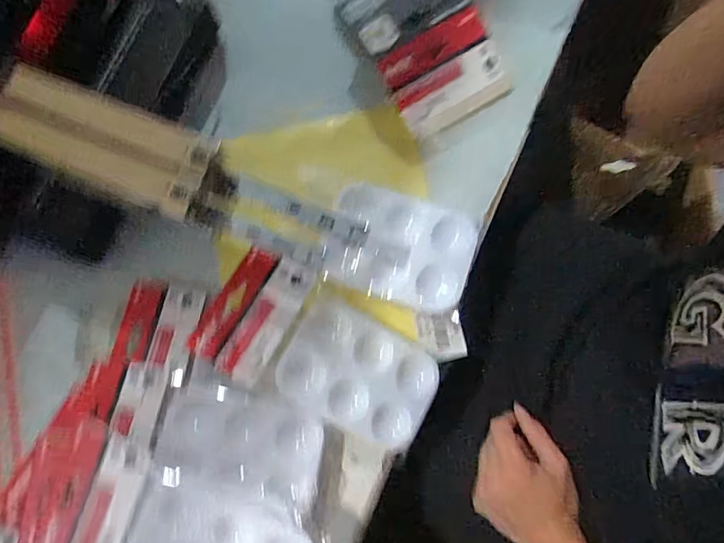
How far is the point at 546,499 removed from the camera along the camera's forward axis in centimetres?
38.8

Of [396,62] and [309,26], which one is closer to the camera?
[396,62]

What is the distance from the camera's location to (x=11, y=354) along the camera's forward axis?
387mm

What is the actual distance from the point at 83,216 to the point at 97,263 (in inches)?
1.59

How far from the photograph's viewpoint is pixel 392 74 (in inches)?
16.02

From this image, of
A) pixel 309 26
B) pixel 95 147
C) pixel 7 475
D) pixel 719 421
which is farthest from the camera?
pixel 309 26

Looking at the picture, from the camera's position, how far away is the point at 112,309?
0.403 metres

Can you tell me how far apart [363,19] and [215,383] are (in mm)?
330

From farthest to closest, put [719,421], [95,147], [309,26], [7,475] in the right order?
[309,26]
[7,475]
[95,147]
[719,421]

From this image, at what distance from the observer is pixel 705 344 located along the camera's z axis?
273 millimetres

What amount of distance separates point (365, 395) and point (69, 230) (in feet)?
0.912

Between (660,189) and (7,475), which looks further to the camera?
(660,189)

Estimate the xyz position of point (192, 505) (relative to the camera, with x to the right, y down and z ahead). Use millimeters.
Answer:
(-120, 166, 333)

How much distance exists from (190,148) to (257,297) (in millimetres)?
125

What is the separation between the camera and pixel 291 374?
0.377m

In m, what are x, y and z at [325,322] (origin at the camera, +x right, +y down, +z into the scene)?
(-0.030, 0.042, 0.387)

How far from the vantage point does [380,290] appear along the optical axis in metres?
0.396

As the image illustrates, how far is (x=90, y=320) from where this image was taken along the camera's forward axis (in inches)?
15.74

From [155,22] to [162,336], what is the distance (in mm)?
285

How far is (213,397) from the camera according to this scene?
0.363m

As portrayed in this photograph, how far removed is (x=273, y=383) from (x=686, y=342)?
284 millimetres

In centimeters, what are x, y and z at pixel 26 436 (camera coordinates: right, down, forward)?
(-27.0, 13.3, 38.0)

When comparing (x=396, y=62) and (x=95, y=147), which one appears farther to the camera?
(x=396, y=62)
